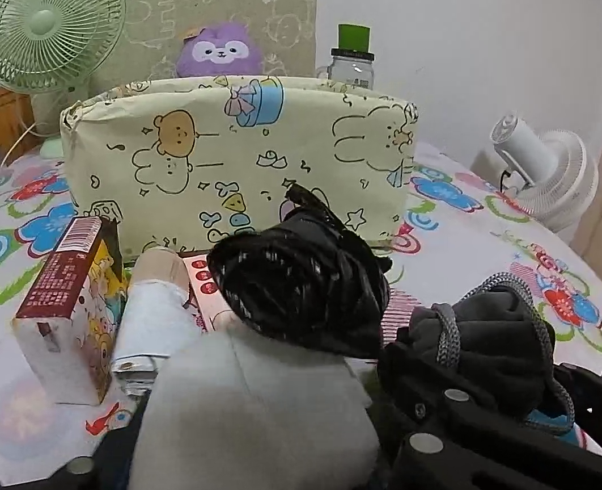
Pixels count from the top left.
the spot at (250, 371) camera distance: 9.1 centimeters
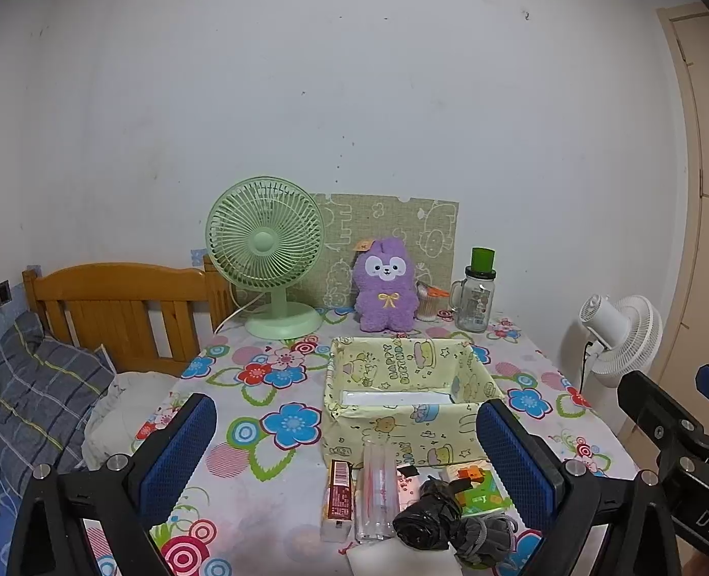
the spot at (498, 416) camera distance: 9.2 centimeters
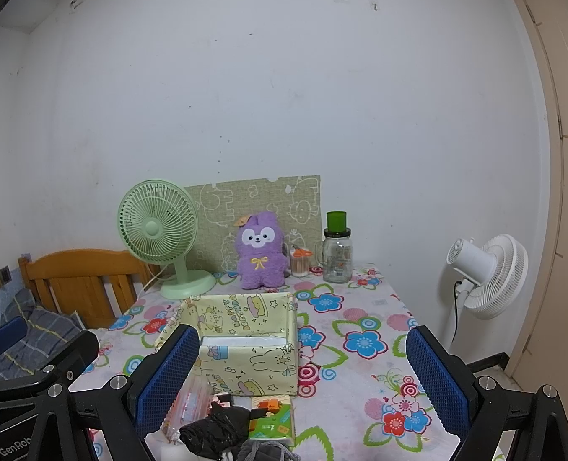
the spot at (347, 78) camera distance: 67.7 centimeters
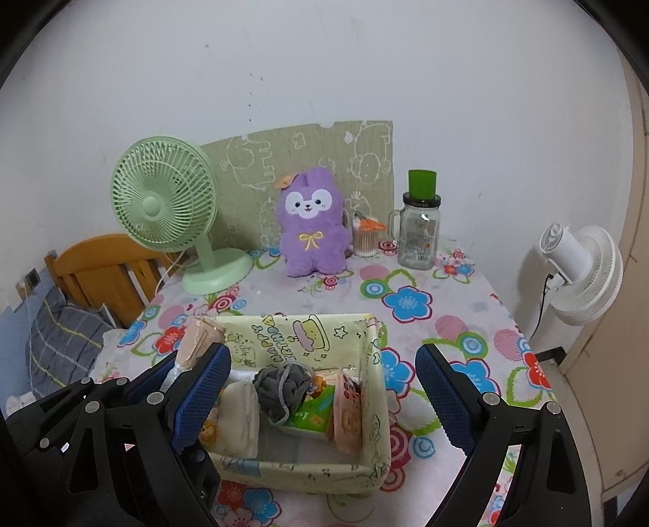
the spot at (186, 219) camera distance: 35.7 centimeters
